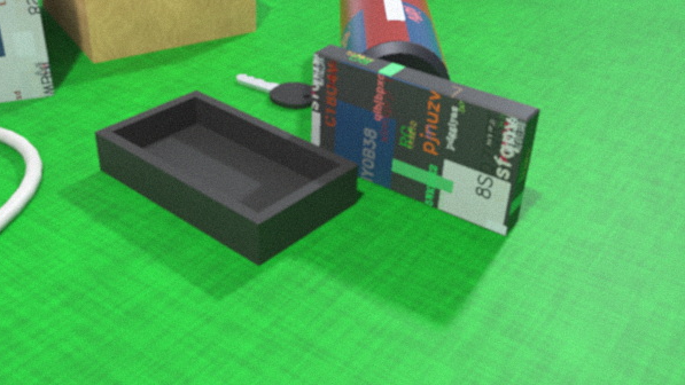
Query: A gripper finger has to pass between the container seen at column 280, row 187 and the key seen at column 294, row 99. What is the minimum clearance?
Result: 45 mm
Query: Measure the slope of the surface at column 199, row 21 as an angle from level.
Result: 90°
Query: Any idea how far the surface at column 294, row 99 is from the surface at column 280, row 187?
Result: 92 mm
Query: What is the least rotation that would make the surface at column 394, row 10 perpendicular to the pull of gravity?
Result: 1°
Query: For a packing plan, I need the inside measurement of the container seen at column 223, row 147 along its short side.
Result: 50 mm
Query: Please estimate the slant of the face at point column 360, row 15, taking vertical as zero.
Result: 50°
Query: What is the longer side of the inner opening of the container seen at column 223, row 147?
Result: 94 mm
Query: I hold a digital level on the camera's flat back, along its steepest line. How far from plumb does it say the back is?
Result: 33°
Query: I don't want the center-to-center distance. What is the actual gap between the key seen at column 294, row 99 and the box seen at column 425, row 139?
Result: 43 mm
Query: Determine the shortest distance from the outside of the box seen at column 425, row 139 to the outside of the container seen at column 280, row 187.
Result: 15 mm
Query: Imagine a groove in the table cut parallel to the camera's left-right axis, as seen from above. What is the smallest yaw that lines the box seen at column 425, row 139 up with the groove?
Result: 35°
